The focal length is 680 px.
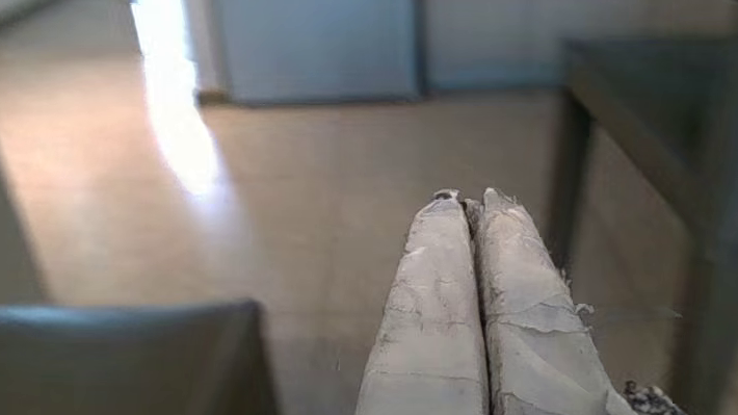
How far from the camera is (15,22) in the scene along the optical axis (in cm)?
339.1

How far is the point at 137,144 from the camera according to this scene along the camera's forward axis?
2.09 metres

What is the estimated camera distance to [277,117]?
87.35 inches

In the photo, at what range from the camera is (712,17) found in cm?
173.2

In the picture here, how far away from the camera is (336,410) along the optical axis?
3.516 ft

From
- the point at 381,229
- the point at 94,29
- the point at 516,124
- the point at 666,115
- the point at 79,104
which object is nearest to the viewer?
the point at 666,115

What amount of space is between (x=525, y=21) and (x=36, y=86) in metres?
1.80

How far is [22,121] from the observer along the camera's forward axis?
231.8 cm

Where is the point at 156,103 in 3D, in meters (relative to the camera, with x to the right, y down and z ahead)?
(-0.722, -0.353, 2.382)

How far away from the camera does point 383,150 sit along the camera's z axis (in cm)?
194.6

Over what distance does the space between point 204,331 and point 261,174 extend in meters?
1.55

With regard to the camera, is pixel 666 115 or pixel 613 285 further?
pixel 613 285

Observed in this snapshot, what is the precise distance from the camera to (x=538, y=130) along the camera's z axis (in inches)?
79.34

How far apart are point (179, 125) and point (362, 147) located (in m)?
0.64

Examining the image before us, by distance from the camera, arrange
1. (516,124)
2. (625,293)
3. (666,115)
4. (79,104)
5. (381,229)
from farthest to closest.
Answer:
(79,104) → (516,124) → (381,229) → (625,293) → (666,115)

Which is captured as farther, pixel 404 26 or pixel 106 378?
pixel 404 26

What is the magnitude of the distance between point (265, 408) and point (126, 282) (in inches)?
46.47

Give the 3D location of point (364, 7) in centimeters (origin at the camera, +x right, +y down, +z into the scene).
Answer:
(-0.8, -61.8, 214.2)

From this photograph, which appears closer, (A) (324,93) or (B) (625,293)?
(B) (625,293)

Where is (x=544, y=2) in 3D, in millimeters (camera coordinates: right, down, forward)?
(576, -666, 2210)

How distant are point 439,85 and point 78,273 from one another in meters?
1.36

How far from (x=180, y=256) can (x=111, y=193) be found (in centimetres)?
41.0

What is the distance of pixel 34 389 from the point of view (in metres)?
0.29
